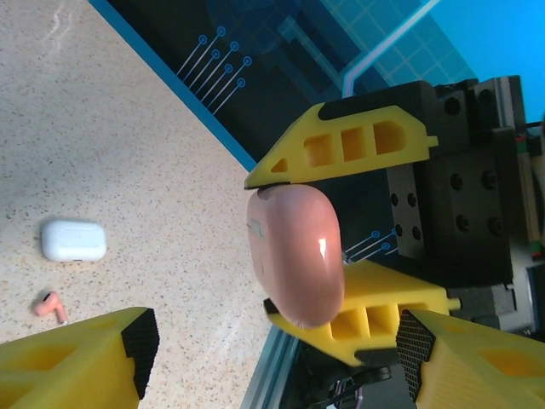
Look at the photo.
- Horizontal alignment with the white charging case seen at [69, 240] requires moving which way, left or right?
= left
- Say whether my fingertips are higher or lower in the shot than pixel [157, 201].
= lower
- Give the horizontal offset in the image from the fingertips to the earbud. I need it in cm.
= left 20.4
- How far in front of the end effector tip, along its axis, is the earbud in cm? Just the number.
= 15.1
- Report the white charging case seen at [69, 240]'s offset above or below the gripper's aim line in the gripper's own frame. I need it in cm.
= down 11.0
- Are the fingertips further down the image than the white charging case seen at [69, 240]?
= yes
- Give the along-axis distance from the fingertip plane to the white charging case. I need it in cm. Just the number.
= 20.6
